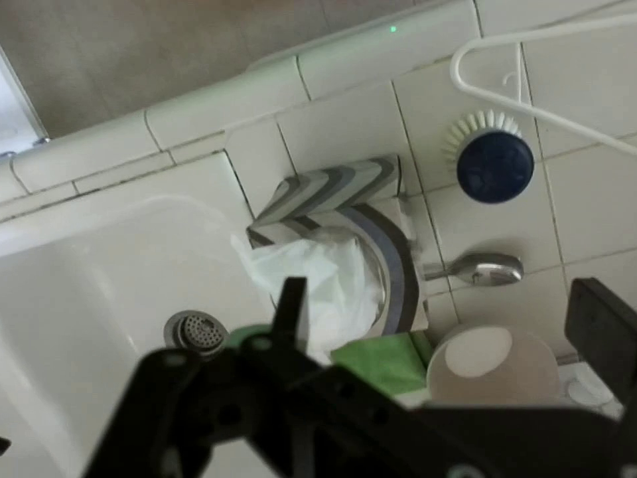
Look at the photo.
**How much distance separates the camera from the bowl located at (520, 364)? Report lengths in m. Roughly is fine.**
0.49 meters

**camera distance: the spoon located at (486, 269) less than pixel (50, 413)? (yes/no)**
yes

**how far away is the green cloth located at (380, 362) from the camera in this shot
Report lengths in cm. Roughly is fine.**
52 centimeters

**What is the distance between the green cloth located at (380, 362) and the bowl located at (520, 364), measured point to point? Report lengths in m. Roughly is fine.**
0.14 meters

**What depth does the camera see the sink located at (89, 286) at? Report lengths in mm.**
769 millimeters

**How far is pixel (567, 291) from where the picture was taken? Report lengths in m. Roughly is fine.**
0.47 meters

